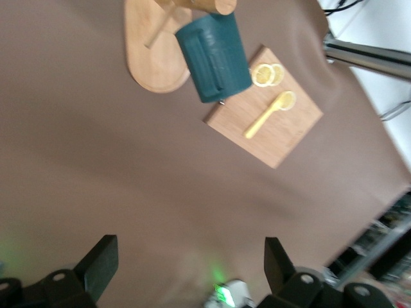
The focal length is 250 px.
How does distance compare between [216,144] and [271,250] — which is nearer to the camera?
[271,250]

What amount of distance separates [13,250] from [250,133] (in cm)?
69.5

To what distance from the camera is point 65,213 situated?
2.086 ft

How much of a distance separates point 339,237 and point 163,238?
3.646 feet

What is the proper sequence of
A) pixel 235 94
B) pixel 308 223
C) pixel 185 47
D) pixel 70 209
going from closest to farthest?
pixel 185 47 → pixel 235 94 → pixel 70 209 → pixel 308 223

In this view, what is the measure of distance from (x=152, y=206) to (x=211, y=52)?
1.800 ft

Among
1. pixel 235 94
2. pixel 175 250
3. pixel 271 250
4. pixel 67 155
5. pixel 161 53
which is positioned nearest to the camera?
pixel 271 250

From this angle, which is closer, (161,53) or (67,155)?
(161,53)

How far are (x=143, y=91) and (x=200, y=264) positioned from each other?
2.431 feet

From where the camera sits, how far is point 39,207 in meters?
0.596

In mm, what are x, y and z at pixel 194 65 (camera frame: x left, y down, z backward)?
(15, -109, -298)

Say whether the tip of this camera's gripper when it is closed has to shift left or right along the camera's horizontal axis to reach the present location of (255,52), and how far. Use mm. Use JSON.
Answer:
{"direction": "right", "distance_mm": 129}

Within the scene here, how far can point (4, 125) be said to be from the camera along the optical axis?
0.479 metres

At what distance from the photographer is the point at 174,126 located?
62.8cm

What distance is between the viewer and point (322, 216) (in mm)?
1207

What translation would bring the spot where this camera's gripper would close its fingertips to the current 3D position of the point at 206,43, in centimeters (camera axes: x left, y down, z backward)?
(-0.8, -19.3, -12.3)

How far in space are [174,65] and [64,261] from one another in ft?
2.092

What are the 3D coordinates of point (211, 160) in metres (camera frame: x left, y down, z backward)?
(-0.012, 0.012, -0.736)

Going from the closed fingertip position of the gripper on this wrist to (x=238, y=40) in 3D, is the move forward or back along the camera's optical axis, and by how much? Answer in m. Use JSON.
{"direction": "forward", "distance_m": 0.140}

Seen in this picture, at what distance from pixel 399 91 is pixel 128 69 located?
0.993 meters

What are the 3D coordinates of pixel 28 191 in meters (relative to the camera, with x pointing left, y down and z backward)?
(0.412, 0.080, -0.567)

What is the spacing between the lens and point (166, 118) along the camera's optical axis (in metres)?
0.608

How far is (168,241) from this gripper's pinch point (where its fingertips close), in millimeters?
735

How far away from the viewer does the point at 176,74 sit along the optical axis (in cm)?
55.3

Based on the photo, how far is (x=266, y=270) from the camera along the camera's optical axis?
148 mm

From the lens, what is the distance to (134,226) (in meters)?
0.751

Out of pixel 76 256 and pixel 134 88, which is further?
pixel 76 256
